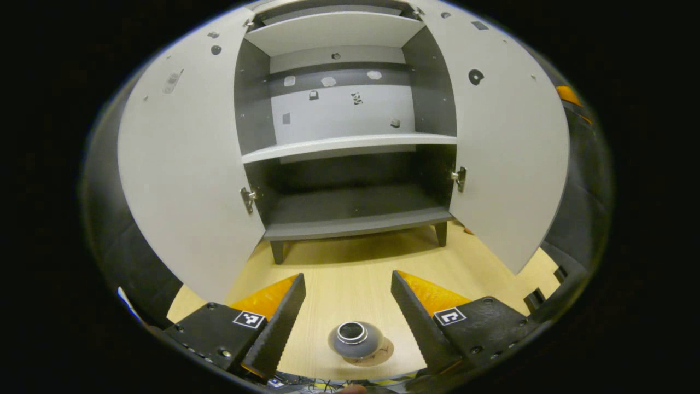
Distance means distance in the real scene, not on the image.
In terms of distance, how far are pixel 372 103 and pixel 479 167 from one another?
16.29 inches

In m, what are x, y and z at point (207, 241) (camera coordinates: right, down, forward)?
(-0.199, 0.064, 0.179)

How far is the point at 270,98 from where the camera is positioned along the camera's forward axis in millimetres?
445

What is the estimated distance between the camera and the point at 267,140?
0.461 meters

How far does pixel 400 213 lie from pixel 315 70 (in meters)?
0.566

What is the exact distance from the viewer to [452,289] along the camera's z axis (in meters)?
0.283

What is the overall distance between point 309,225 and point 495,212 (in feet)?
1.200

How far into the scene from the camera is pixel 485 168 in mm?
226

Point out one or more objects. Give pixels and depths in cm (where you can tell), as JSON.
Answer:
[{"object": "table", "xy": [350, 273], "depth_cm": 37.9}, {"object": "cabinet", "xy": [350, 143], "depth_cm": 28.6}, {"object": "brown coaster", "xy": [380, 356]}, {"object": "grey bottle", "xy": [356, 339]}]

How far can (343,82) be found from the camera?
1.466 feet

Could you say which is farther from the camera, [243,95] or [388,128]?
[388,128]

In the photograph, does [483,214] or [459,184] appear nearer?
[483,214]

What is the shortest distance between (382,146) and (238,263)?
527 mm

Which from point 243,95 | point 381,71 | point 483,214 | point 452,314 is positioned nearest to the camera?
point 452,314

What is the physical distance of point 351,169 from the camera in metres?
0.562

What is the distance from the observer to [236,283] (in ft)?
1.123

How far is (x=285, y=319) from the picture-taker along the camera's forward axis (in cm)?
8.0

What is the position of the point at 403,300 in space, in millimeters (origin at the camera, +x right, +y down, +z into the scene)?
(40, 84, 106)
